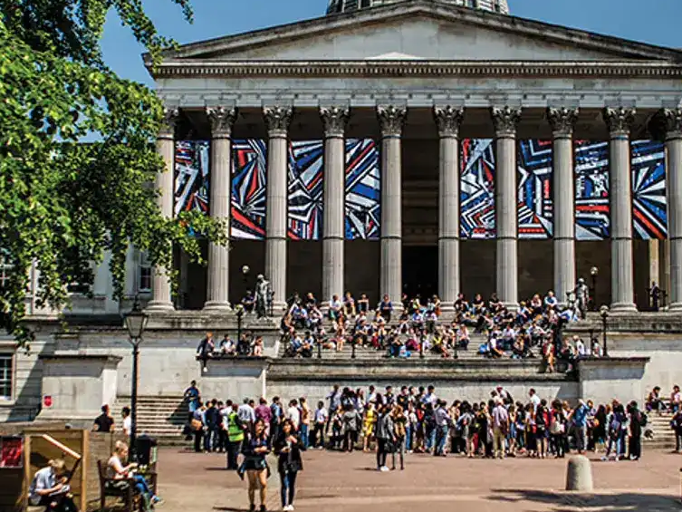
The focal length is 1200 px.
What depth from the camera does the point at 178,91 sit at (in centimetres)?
5221

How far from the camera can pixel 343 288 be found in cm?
5678

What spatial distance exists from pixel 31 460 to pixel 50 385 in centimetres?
1993

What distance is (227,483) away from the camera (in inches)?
1056

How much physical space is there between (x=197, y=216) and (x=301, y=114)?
92.6ft

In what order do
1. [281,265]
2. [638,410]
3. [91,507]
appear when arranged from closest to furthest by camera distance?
1. [91,507]
2. [638,410]
3. [281,265]

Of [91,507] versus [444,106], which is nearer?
[91,507]

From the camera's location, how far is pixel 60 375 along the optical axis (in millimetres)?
39275

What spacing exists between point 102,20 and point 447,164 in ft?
99.6

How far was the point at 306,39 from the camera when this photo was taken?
52.0 m

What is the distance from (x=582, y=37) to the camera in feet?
167

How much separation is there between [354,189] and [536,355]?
12475 millimetres

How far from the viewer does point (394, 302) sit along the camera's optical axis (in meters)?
49.5

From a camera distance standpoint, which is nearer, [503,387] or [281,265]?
[503,387]

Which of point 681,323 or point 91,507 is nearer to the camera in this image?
point 91,507

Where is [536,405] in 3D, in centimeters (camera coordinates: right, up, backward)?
(565, -432, -3441)

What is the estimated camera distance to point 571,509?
2139cm

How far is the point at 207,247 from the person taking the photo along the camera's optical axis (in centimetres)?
5489

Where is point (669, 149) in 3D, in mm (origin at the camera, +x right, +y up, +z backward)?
(14246, 4631, -51021)

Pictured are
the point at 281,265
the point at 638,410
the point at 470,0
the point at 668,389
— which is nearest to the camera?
the point at 638,410

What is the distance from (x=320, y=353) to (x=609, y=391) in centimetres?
1018

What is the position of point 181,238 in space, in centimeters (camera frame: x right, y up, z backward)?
(-320, 35, -2442)

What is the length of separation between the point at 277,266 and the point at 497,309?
31.2 feet
